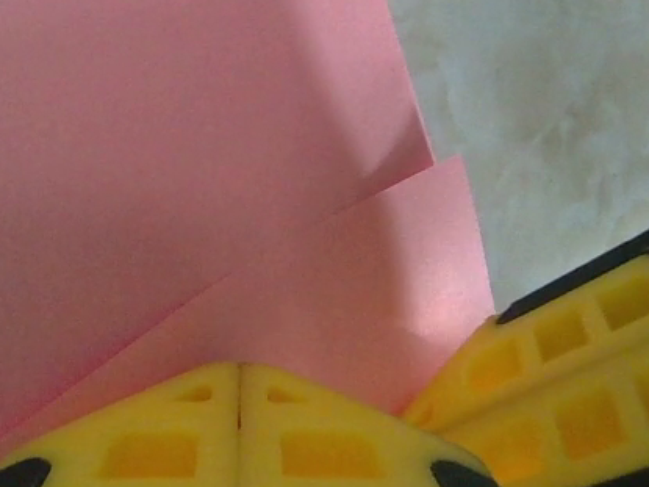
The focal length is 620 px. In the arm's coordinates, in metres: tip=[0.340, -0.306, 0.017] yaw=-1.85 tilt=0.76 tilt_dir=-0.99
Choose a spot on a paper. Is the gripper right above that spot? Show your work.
Paper: at (72, 52)
Where the gripper would land: (228, 391)
Offset right in the picture ≈ -0.027 m
Offset up in the picture ≈ 0.050 m
Picture right, in the arm's axes = (cos(yaw), sin(yaw)) = (cos(-1.85), sin(-1.85)) = (-0.276, -0.961)
Picture up, in the arm's axes = (-sin(yaw), cos(yaw)) = (0.961, -0.276)
Move = offset right * picture right + offset up * picture up = -0.027 * (-0.276, -0.961) + 0.050 * (0.961, -0.276) = (0.056, 0.012) m
Target = tip + move = (0.340, -0.306) + (0.056, 0.012) = (0.396, -0.294) m
Distance to move = sqrt(0.056^2 + 0.012^2) = 0.057 m
Lined up (within 0.02 m)? 0.057 >= 0.02, so no
